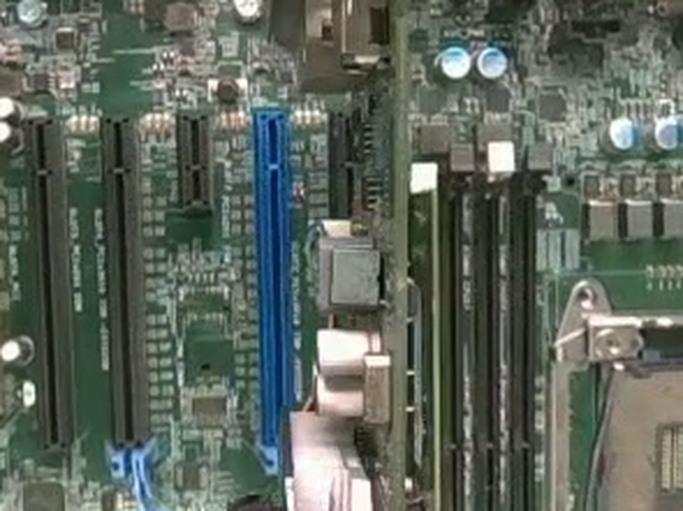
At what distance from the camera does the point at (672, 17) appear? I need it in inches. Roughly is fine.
Roughly 10 inches from the viewpoint.
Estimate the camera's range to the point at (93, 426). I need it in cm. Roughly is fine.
Approximately 25 centimeters.
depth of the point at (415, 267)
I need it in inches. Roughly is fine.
10 inches or so.
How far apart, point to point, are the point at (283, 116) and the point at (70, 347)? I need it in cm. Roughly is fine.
It comes to 9 centimeters.
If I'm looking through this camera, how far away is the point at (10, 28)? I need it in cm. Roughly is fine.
I'd estimate 24 centimeters.
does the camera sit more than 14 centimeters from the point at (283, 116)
Yep.
